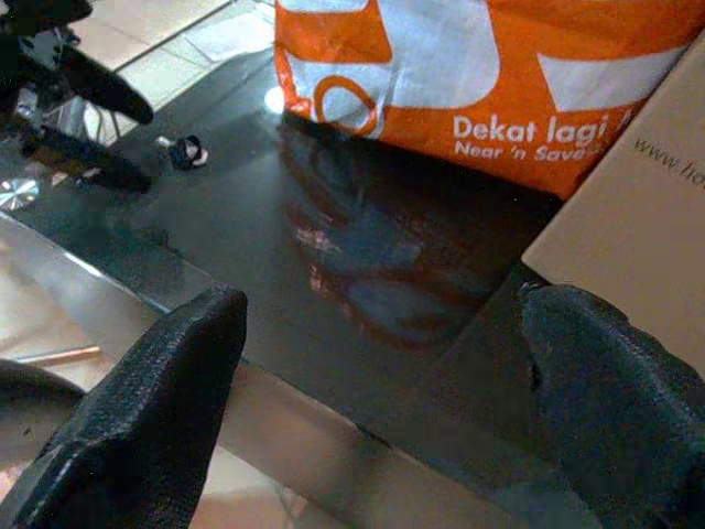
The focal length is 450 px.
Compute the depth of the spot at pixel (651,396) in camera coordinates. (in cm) 6.4
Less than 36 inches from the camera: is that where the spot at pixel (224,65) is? yes
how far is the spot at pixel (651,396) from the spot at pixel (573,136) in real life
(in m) 0.273
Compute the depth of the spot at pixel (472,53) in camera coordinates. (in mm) 281
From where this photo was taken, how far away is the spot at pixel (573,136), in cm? 29.5
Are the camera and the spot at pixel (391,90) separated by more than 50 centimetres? no
